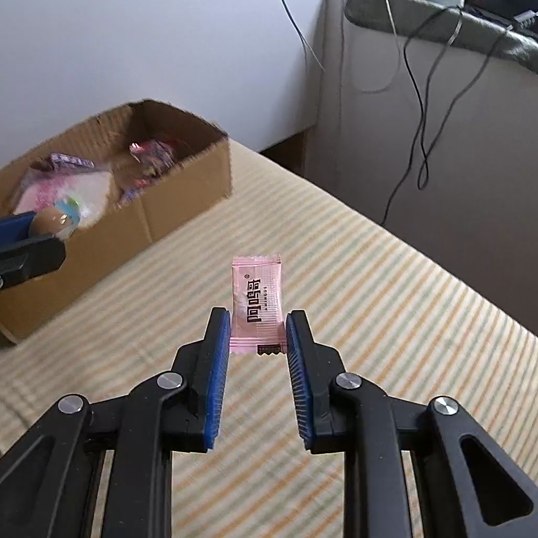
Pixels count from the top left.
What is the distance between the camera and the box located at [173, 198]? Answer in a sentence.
The distance from the camera to the box located at [173, 198] is 25.6 centimetres.
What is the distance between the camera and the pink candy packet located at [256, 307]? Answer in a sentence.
The distance from the camera to the pink candy packet located at [256, 307] is 12.8 centimetres.
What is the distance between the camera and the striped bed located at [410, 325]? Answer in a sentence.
The distance from the camera to the striped bed located at [410, 325] is 21.5 centimetres.
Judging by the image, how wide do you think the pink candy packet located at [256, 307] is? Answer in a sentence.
To grasp the pink candy packet located at [256, 307], the gripper must open about 1.9 centimetres.
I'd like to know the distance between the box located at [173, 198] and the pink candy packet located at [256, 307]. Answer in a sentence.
Taking depth into account, the box located at [173, 198] and the pink candy packet located at [256, 307] are 15.6 centimetres apart.
